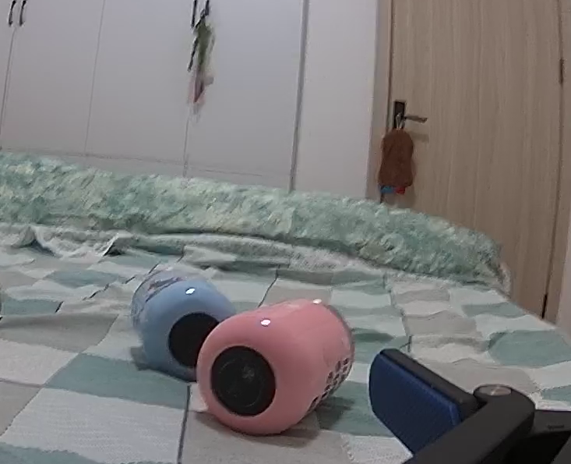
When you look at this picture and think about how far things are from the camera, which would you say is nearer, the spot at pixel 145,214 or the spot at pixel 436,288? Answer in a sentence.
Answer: The nearer to the camera, of the spot at pixel 145,214 and the spot at pixel 436,288, is the spot at pixel 436,288.
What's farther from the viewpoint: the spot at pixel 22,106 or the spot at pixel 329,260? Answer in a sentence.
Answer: Comparing the spot at pixel 329,260 and the spot at pixel 22,106, the more distant object is the spot at pixel 22,106.
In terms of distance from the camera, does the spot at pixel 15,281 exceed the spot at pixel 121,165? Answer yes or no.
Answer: no
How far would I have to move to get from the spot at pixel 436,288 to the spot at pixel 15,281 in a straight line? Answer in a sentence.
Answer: A string stretched from the spot at pixel 436,288 to the spot at pixel 15,281 would measure 685 millimeters.
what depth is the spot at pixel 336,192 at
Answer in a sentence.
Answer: The camera is separated from the spot at pixel 336,192 by 2318 millimeters.
